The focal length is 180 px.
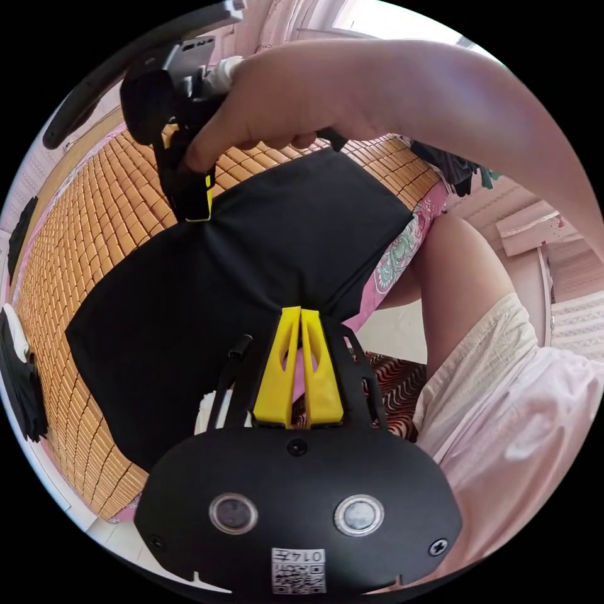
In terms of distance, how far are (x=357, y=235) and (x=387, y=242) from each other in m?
0.05

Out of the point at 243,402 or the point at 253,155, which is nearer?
the point at 243,402

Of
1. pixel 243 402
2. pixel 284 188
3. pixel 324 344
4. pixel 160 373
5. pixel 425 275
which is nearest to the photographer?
pixel 243 402

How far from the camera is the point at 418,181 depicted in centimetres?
28.6

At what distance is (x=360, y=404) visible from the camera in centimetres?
6.3

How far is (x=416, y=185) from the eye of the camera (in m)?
0.28

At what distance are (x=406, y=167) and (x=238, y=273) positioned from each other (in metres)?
0.43

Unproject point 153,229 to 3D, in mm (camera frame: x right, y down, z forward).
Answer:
(-211, -110, 180)

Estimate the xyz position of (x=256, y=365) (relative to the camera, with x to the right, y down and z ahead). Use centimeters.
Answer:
(-2.2, 2.7, 7.8)

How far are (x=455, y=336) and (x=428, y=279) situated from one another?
0.411 feet

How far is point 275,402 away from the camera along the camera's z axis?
64 millimetres

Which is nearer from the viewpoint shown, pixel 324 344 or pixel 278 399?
pixel 278 399

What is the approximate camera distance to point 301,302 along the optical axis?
0.19 meters

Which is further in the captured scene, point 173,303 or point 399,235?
point 399,235

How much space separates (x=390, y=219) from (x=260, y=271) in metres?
0.21

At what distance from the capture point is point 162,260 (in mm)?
167

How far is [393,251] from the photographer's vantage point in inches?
9.80

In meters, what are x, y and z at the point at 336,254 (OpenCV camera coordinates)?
(0.040, -0.064, 0.205)

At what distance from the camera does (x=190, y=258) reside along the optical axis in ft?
0.57

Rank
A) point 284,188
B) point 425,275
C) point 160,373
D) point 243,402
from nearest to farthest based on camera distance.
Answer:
point 243,402
point 160,373
point 284,188
point 425,275

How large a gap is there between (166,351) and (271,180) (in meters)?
0.25

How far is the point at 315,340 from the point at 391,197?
0.29m

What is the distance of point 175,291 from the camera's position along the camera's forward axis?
169mm
